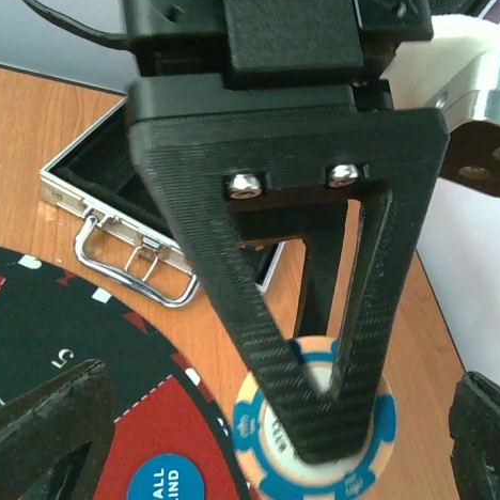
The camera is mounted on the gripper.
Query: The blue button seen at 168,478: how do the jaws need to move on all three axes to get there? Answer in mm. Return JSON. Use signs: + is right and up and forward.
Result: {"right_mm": -76, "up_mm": -189, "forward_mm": 97}
